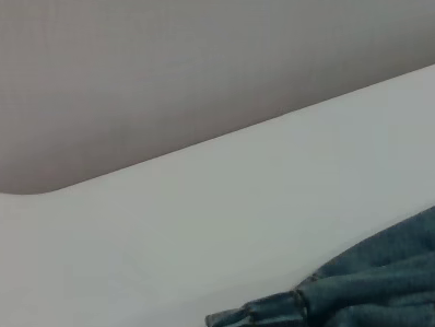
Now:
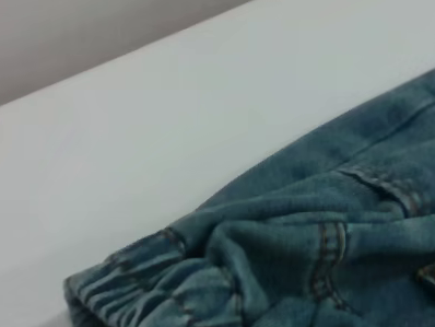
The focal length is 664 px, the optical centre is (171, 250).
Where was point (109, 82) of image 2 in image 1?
[245, 142]
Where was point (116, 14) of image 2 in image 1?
[255, 83]
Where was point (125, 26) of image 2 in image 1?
[261, 93]
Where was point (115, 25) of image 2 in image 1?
[253, 92]
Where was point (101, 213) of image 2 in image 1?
[233, 260]
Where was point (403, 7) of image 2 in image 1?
out of view
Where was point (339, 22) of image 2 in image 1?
out of view
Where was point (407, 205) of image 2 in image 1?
out of view
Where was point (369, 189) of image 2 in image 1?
out of view
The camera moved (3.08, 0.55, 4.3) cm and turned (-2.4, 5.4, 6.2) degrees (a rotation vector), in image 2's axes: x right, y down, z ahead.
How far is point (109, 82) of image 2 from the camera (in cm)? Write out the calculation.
Same point in image 1: (245, 142)
Lens distortion: small
With the camera's turn undone = (245, 142) rotated by (2.4, -5.4, -6.2) degrees = (169, 110)
Parallax in x = 169 - 109 = 60 px
Pixels from centre = 169 - 171 = -2 px
Depth = (focal length * move right - pixels from centre * move ahead) / parallax = (664 * 3.08 - (-2) * 4.3) / 60 = (2045.12 - (-8.6)) / 60 = 2053.72 / 60 = 34.2 cm
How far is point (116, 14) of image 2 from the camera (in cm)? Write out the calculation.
Same point in image 1: (255, 83)
Lens distortion: small
With the camera's turn undone = (255, 83) rotated by (2.4, -5.4, -6.2) degrees = (173, 49)
Parallax in x = 173 - 116 = 57 px
Pixels from centre = 173 - 171 = 2 px
Depth = (focal length * move right - pixels from centre * move ahead) / parallax = (664 * 3.08 - 2 * 4.3) / 57 = (2045.12 - 8.6) / 57 = 2036.52 / 57 = 35.7 cm
